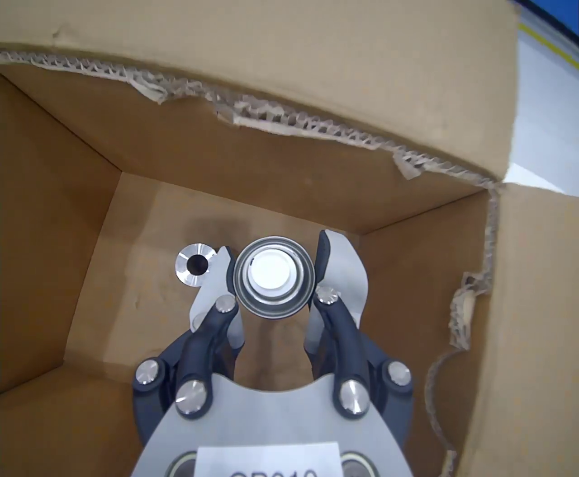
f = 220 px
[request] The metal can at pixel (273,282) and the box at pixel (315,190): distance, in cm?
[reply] around 10.3 cm
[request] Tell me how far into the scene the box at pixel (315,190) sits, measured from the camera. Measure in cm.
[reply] around 17.4 cm
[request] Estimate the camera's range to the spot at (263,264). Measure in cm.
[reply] around 9.4 cm
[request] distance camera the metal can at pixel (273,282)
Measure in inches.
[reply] around 3.6 in
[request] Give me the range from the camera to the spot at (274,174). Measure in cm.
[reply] around 16.1 cm
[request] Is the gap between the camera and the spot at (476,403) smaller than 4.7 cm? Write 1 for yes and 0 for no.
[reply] 0
